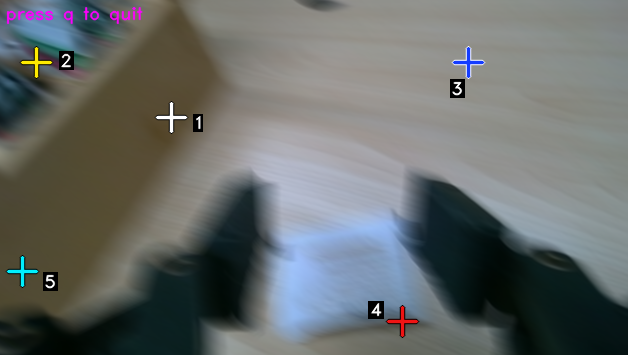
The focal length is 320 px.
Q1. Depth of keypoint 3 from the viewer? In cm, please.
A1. 21.2

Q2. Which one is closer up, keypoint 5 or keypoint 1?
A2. keypoint 5

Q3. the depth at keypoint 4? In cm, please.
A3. 14.0

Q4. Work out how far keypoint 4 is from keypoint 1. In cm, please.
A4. 17.7

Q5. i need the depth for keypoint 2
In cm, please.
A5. 18.4

